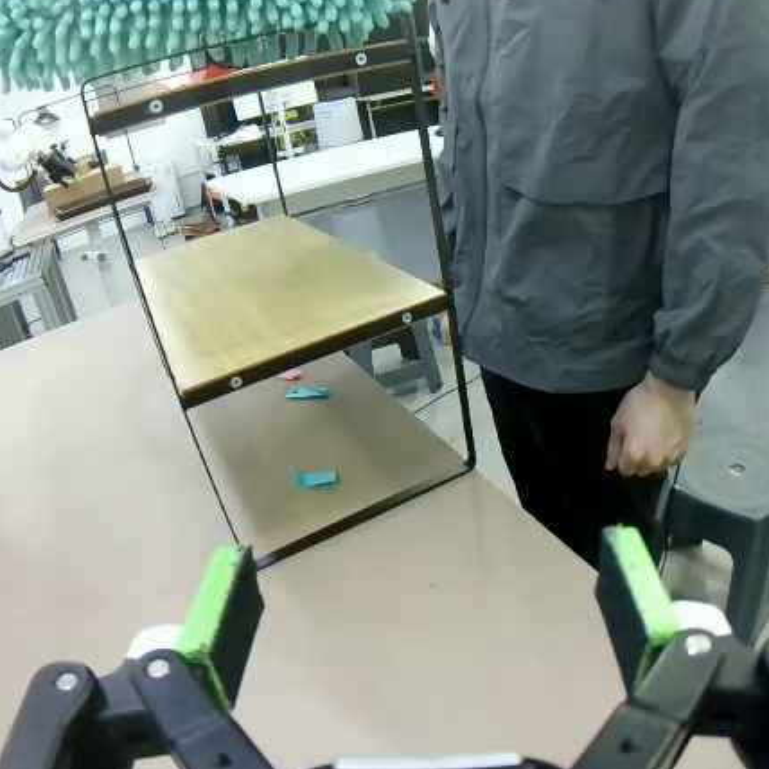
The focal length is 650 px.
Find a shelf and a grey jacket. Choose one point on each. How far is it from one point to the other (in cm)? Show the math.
Shelf: pixel (284, 288), depth: about 53.3 cm
Grey jacket: pixel (617, 189), depth: about 53.8 cm
Gap in the image plane: about 30.3 cm
Depth gap = 53.8 - 53.3 = 0.5 cm
Total distance = sqrt(gap in the image plane^2 + depth gap^2) = sqrt(30.3^2 + 0.5^2) = 30.3 cm
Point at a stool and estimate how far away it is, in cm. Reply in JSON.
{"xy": [733, 494], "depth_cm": 103.1}
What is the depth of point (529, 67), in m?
0.543
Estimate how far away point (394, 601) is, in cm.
42.5
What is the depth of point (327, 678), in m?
0.375
